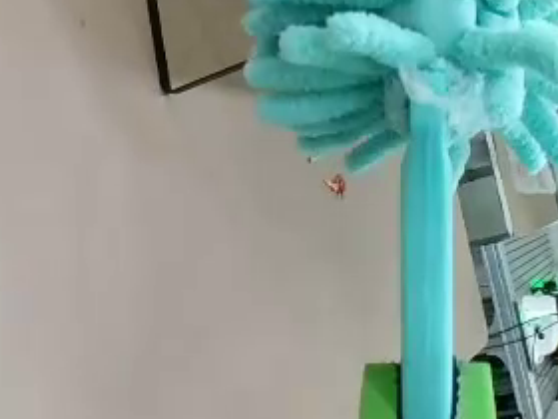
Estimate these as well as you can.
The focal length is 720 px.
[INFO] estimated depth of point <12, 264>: 42.4 centimeters
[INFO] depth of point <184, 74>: 62.7 centimeters
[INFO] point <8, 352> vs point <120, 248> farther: point <120, 248>
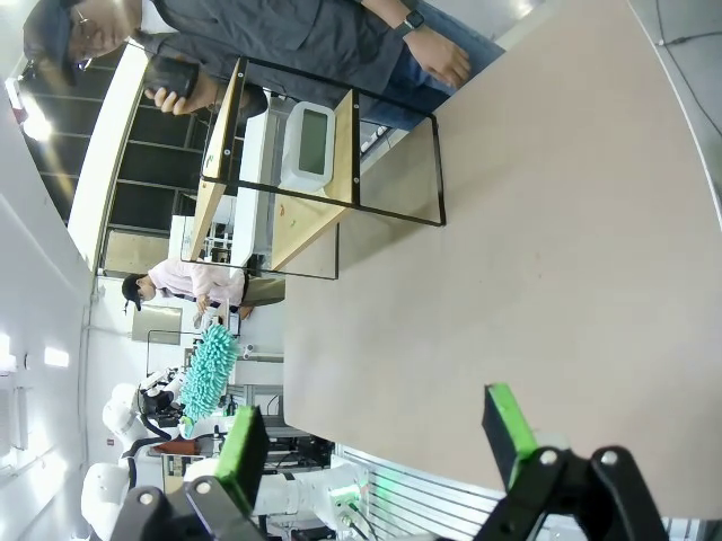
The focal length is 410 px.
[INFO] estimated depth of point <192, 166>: 570.0 centimeters
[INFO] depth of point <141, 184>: 530.7 centimeters
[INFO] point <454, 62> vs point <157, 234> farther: point <157, 234>
